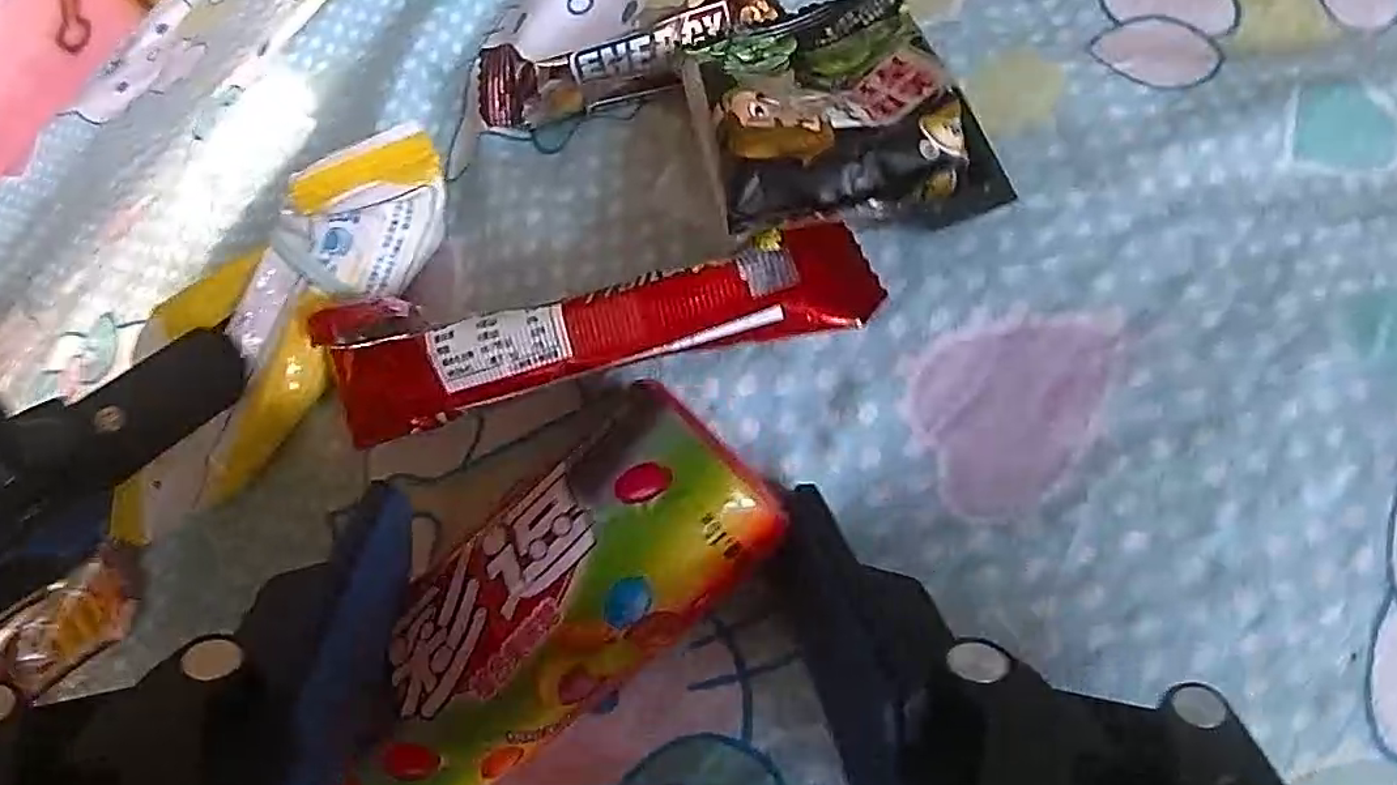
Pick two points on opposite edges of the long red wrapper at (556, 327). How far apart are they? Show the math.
Physical size: about 9.2 cm
Endpoints: (335, 382), (863, 252)
Size in the image = sqrt((863 - 335)^2 + (382 - 252)^2) = 544 px
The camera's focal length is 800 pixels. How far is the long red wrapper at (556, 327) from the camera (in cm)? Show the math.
Depth = focal length * physical size / size in the image = 800 * 9.2 / 544 = 13.5 cm
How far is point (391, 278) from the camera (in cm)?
17.0
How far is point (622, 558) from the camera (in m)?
0.102
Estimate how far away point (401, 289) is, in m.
0.173
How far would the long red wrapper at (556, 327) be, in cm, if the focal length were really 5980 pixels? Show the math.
Depth = focal length * physical size / size in the image = 5980 * 9.2 / 544 = 101.1 cm
